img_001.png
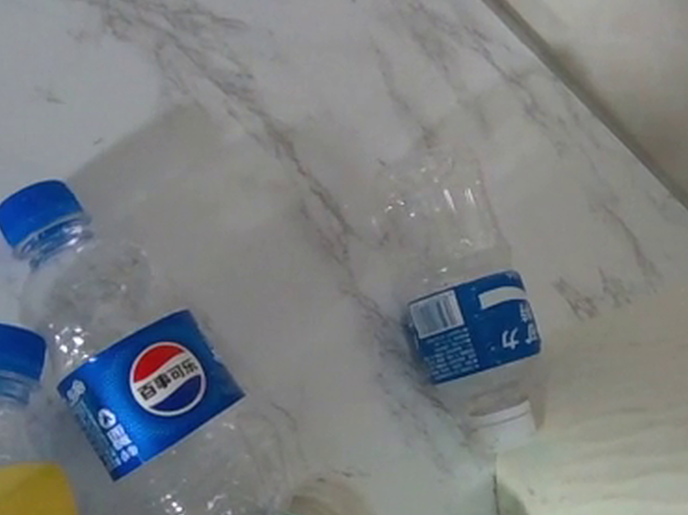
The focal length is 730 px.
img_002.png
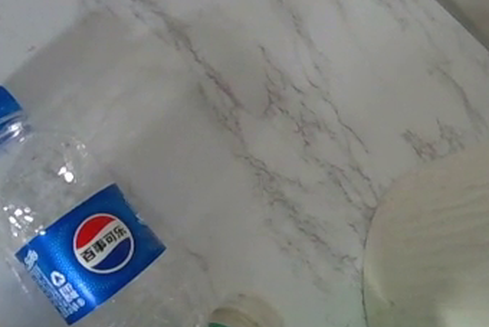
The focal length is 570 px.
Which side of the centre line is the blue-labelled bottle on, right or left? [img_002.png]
left
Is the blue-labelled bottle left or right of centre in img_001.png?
right
